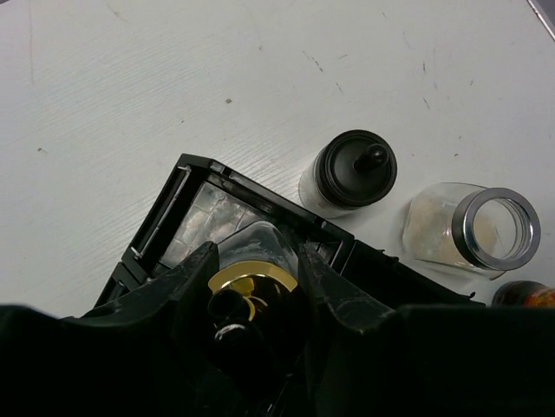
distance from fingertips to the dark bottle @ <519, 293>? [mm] From the end effector fingertips to the dark bottle @ <519, 293> it is 339 mm.
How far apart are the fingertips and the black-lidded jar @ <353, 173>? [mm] The separation between the fingertips and the black-lidded jar @ <353, 173> measures 144 mm.
